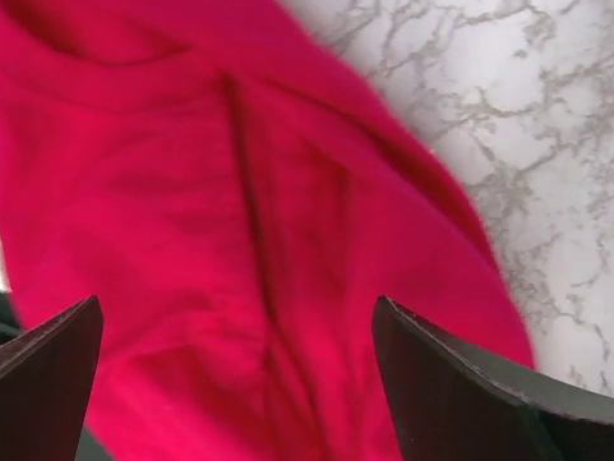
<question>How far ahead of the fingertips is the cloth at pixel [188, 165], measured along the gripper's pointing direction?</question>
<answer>0.089 m</answer>
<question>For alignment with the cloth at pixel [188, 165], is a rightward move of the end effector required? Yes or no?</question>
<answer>No</answer>
